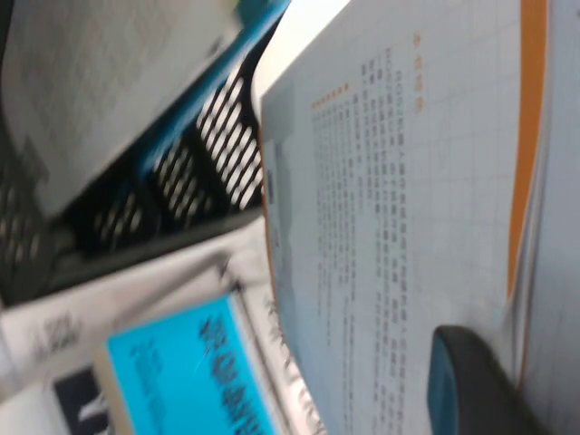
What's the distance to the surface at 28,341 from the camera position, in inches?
about 16.0 in
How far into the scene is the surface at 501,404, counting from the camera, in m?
about 0.080 m
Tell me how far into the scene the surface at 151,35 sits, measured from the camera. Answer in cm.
about 33.1 cm
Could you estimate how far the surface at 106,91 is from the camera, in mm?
about 370 mm
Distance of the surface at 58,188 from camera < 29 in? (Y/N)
Y
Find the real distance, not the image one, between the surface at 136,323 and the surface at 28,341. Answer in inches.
about 3.4 in
